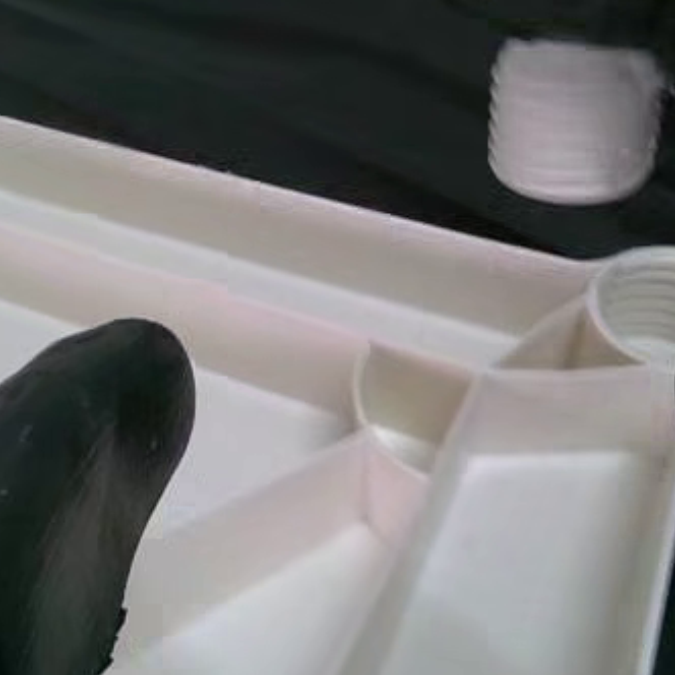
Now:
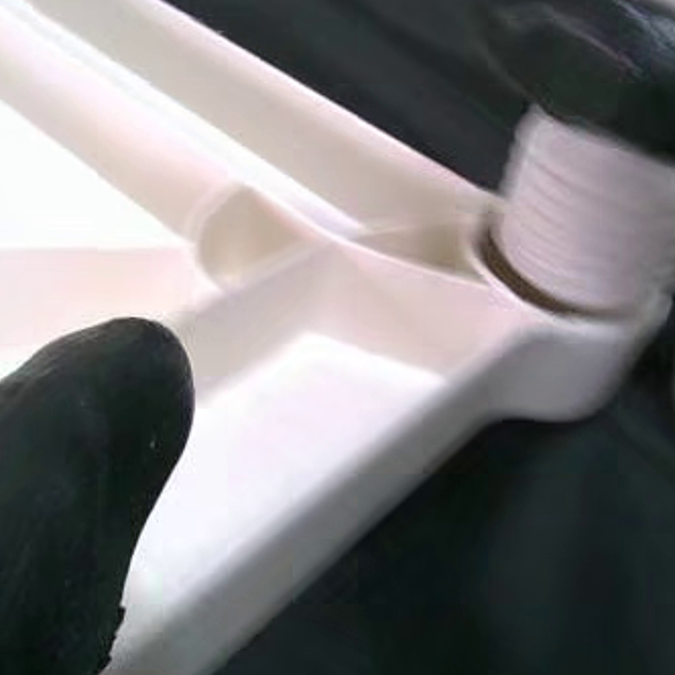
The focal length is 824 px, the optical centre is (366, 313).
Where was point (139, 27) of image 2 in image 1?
[149, 188]
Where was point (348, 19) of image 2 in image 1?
[316, 95]
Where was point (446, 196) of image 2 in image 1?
[557, 280]
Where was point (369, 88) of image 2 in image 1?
[378, 165]
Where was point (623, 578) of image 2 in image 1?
out of view
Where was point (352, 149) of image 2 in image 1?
[431, 252]
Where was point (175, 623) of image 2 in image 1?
out of view
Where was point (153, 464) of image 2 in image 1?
on the gripper
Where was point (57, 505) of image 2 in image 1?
on the gripper
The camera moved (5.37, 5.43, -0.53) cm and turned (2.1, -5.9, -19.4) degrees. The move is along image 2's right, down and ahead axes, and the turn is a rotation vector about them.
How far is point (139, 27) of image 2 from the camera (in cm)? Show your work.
Same point in image 1: (149, 188)
Lens distortion: small
With the camera's turn undone = (149, 188) rotated by (-2.1, 5.9, 19.4) degrees = (284, 171)
Shift in x = 284 - 139 = 145 px
Pixels from centre = 284 - 366 = -82 px
Depth = (focal length * move right - pixels from centre * move ahead) / shift = (824 * 5.37 - (-82) * (-0.53)) / 145 = (4424.88 - 43.46) / 145 = 4381.42 / 145 = 30.2 cm
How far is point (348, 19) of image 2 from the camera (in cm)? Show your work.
Same point in image 1: (316, 95)
Lens distortion: small
With the camera's turn undone = (316, 95) rotated by (-2.1, 5.9, 19.4) degrees = (469, 136)
Shift in x = 469 - 348 = 121 px
Pixels from centre = 469 - 366 = 103 px
Depth = (focal length * move right - pixels from centre * move ahead) / shift = (824 * 5.37 - 103 * (-0.53)) / 121 = (4424.88 - (-54.59)) / 121 = 4479.47 / 121 = 37.0 cm
